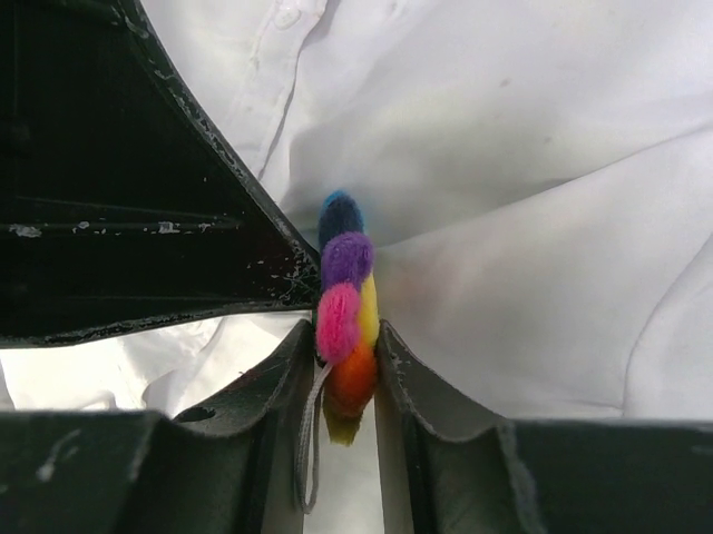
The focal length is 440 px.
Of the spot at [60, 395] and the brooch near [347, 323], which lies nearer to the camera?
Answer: the brooch near [347, 323]
